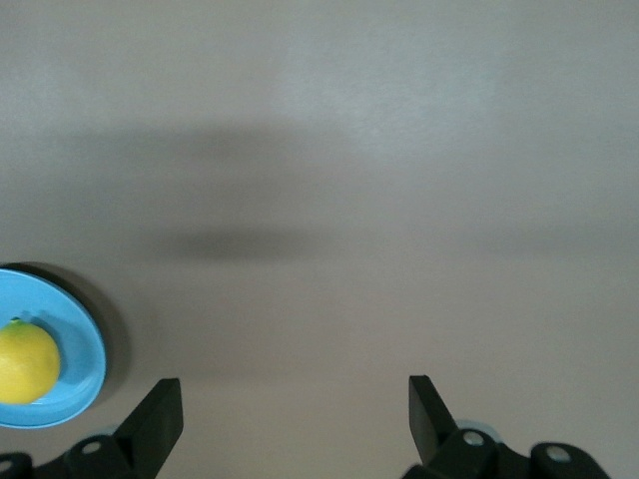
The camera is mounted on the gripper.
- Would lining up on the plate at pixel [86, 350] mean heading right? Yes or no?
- No.
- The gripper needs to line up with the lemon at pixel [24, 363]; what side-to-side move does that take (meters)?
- 0.288 m to the left.
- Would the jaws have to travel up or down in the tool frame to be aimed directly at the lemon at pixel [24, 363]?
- Down.
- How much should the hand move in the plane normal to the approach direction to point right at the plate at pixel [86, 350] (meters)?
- 0.253 m to the left, 0.095 m down.
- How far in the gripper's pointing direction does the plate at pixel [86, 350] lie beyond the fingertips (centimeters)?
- 26.3 cm.
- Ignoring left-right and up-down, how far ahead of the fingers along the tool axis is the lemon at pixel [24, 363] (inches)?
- 8.5 in.
